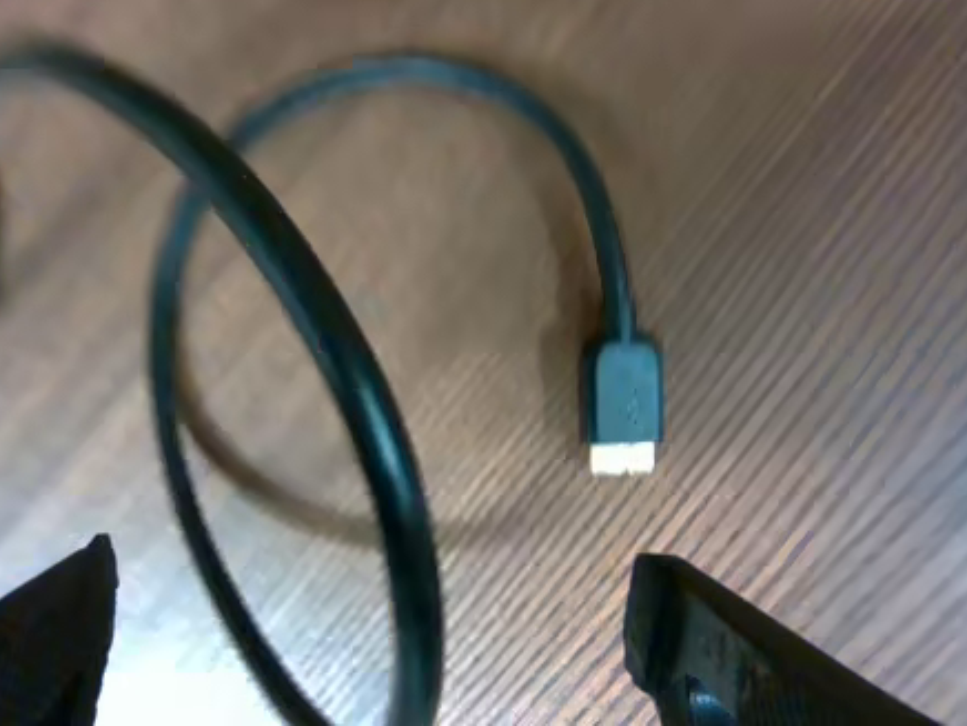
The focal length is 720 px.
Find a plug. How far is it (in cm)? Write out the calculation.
Pixel: (622, 374)
Opposite edges: (623, 340), (623, 474)
Size in the image = 474 - 340 = 134 px
Real size ~ 2.7 cm
Depth = focal length * real size / size in the image = 720 * 2.7 / 134 = 14.5 cm
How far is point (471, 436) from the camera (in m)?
0.154
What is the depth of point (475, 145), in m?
0.158
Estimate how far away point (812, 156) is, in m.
0.141
